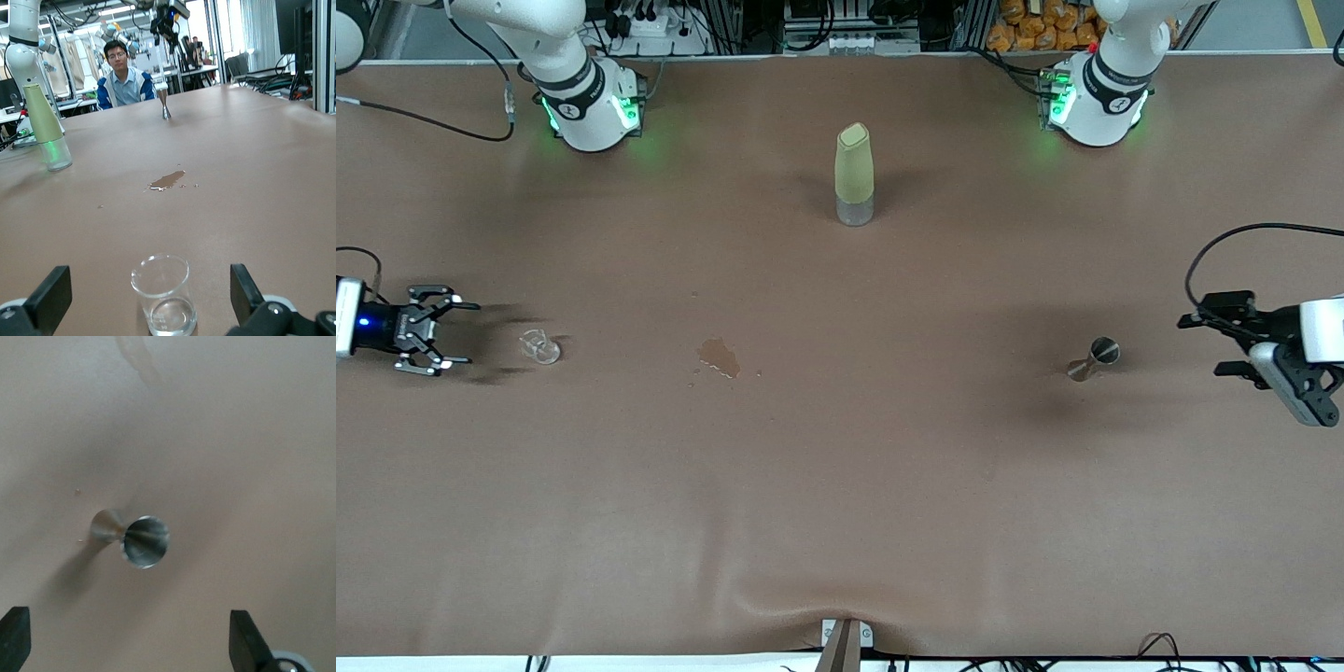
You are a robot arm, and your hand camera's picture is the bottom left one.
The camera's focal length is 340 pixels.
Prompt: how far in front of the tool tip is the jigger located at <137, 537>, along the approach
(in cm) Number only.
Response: 16.0

